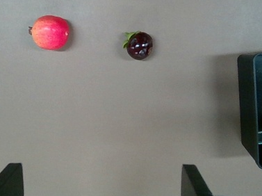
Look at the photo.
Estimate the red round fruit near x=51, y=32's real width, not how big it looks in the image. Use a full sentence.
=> From the image, the width of the red round fruit near x=51, y=32 is estimated at 0.087 metres.
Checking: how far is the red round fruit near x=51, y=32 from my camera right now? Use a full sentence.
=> The range from the camera to the red round fruit near x=51, y=32 is 0.566 metres.
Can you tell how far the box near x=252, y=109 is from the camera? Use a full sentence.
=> By my estimate, the box near x=252, y=109 is 0.553 metres from the camera.
